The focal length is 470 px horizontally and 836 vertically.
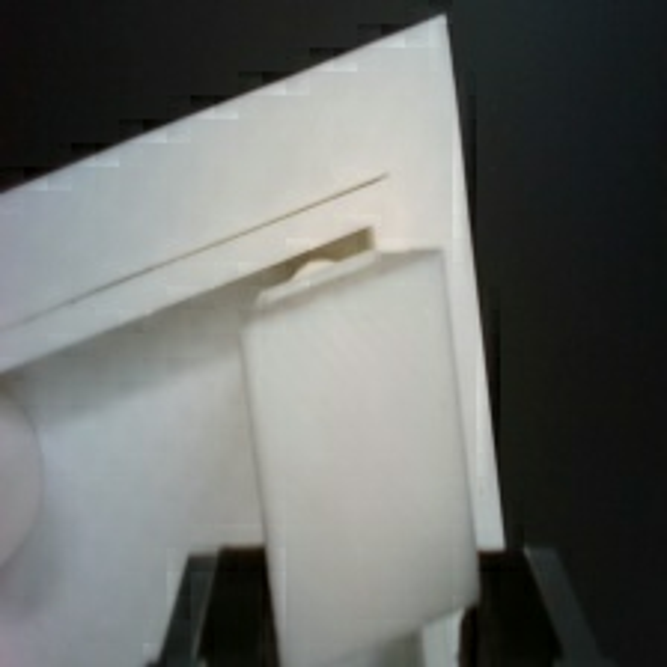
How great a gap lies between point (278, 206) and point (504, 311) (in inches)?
3.25

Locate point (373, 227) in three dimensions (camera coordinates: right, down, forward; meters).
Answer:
(0.010, -0.016, 0.131)

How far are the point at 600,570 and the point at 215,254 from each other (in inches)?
5.84

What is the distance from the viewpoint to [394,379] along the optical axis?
0.066m

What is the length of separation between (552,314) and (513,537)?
0.047m

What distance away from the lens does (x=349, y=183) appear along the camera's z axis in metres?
0.130

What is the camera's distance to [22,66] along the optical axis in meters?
0.151

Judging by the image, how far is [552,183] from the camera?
16.0 cm

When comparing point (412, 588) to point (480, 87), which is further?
point (480, 87)

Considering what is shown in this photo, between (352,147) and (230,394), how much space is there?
0.064 m

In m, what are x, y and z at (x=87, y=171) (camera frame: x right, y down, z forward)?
(-0.068, -0.024, 0.128)

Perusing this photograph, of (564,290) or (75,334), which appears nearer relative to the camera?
(75,334)

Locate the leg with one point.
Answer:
(358, 418)

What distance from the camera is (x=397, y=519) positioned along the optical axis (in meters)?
0.067

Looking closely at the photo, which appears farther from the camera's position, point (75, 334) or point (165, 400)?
point (165, 400)

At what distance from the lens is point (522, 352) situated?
164 millimetres

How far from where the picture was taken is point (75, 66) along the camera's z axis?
0.497 ft

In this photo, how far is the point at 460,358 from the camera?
135 mm
